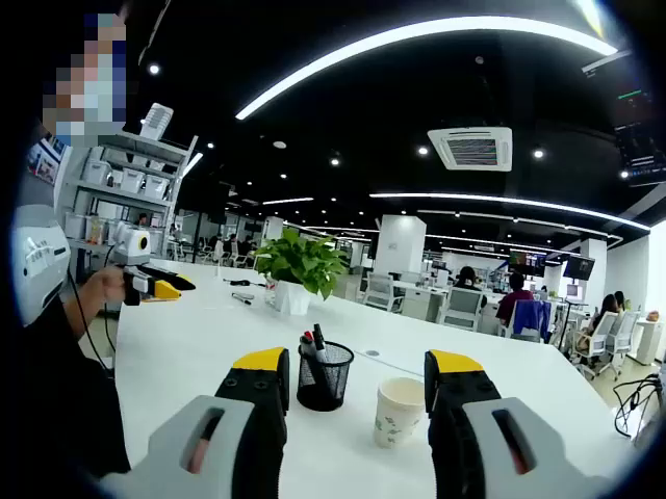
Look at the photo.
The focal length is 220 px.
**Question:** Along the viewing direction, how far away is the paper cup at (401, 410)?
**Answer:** Close to 20.4 cm.

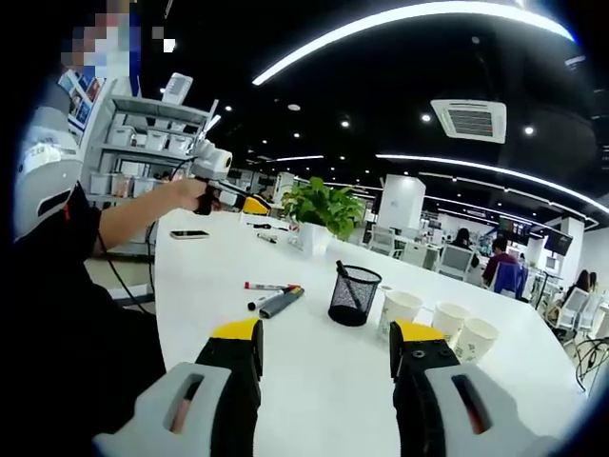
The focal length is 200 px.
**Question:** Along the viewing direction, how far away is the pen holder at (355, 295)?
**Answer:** Close to 34.3 cm.

